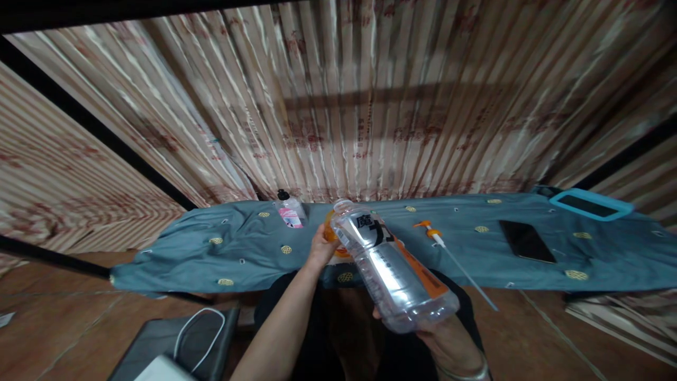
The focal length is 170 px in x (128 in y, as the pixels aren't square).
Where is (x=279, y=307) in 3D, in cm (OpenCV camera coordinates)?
(-8.8, 24.8, 28.0)

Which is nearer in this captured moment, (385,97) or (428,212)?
(428,212)

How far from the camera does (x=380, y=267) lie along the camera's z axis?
0.20 m

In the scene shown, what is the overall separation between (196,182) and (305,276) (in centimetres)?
121.5

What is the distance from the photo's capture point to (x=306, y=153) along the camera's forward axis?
3.053 feet

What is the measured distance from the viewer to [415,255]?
458 millimetres

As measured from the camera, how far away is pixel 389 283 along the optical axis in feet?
0.60

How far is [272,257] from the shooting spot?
49.5 cm

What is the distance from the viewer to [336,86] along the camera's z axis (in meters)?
0.71

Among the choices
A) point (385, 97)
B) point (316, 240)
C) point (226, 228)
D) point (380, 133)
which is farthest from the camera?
point (380, 133)

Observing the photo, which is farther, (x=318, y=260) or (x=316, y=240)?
(x=316, y=240)

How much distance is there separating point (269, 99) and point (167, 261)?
893 millimetres

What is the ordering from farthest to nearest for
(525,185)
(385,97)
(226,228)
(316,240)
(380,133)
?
1. (525,185)
2. (380,133)
3. (385,97)
4. (226,228)
5. (316,240)

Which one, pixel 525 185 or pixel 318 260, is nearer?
pixel 318 260

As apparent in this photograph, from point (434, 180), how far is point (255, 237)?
3.453 ft

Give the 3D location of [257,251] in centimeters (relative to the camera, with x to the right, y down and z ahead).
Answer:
(-22.7, 22.8, 51.0)

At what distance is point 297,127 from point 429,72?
1.988 feet

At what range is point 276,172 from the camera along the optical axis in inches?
42.70

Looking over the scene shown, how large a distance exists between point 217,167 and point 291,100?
0.71 m

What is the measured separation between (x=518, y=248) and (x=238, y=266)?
4.398 ft

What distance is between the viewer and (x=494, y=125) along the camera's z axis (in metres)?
0.86

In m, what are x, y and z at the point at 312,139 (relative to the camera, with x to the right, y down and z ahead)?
(-0.107, -0.373, 0.869)

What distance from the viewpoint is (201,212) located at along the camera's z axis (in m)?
0.63
